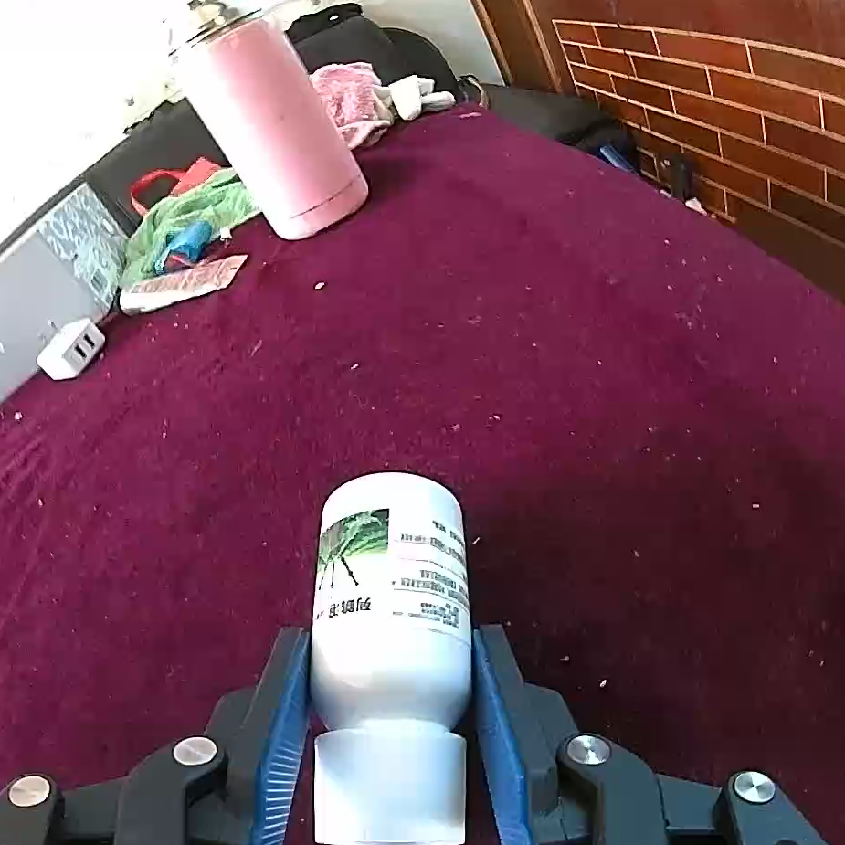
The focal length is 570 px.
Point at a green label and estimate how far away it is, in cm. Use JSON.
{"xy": [393, 599], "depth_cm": 10.4}
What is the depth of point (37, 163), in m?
1.142
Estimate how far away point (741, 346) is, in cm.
13.8
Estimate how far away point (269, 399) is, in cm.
22.2
